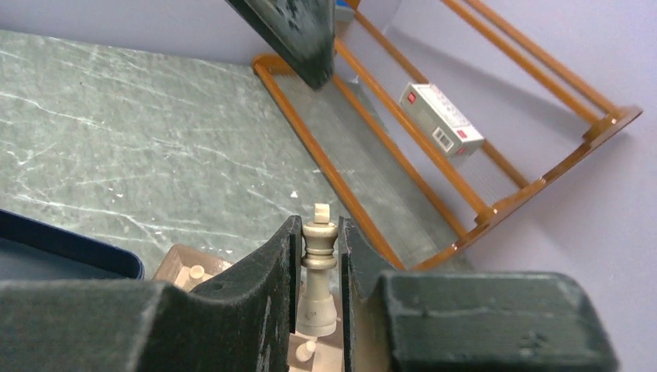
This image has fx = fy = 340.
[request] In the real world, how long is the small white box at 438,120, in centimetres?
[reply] 12.8 centimetres.
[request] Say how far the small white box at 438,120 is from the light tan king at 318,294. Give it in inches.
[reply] 14.1 inches.
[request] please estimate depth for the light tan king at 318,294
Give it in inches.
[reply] 5.4 inches.
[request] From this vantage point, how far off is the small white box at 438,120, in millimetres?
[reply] 440 millimetres.
